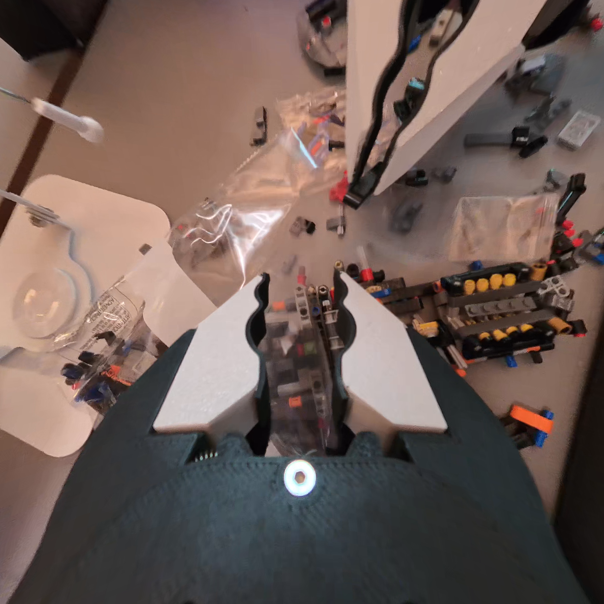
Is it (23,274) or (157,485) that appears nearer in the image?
(157,485)

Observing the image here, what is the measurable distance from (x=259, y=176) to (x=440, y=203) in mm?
151

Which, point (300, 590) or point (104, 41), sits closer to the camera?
point (300, 590)

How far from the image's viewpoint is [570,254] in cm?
17.7

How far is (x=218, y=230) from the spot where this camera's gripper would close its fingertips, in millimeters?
96

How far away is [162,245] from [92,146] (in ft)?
0.569

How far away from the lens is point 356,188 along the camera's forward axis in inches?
4.76

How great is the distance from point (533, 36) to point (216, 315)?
0.467ft

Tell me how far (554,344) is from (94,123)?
28.4 centimetres

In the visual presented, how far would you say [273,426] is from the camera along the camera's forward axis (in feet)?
0.573

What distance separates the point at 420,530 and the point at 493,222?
0.700ft

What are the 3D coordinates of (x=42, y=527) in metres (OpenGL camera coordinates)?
(-0.210, -0.182, -0.205)

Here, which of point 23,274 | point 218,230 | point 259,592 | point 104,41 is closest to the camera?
point 259,592

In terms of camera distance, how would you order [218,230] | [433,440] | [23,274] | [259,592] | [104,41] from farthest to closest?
[104,41], [23,274], [218,230], [433,440], [259,592]

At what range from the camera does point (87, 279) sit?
222 millimetres

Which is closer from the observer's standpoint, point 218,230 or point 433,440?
point 433,440

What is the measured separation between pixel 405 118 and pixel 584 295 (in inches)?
7.30

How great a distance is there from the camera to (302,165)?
0.215 m

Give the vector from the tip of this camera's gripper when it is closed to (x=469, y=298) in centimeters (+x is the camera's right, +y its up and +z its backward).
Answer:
(10.4, -1.3, -0.6)

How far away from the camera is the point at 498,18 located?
0.082 meters

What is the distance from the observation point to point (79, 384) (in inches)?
7.81

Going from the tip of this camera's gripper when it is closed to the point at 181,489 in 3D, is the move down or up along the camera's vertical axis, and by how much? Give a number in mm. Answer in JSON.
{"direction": "down", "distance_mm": 51}

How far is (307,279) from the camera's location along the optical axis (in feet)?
0.663

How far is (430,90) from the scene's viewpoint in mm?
96

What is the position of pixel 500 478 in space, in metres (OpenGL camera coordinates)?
(0.041, -0.037, -0.052)

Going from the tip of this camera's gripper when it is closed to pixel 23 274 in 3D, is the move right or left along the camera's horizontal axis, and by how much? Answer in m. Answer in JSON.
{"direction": "left", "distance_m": 0.258}

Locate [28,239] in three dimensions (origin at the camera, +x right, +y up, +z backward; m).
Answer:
(-0.258, 0.059, -0.239)
